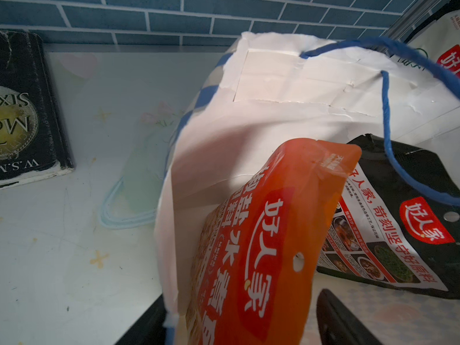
### How far ahead, along the approach direction, is the book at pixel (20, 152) from the gripper fingers? Report lengths in mm. Answer in a sentence.
To be level with the book, the gripper must still advance 190 mm.

### L/R offset to the book from the tips? Report lengths in mm. Answer in a sentence.
Taken left-right from the claw, the book is located 301 mm to the left.

### The book relative to the end effector axis, up/down, as seen from the wrist camera? Report lengths in mm. Answer in a sentence.
In the gripper frame, the vertical correction needed to align with the book is 3 mm up.

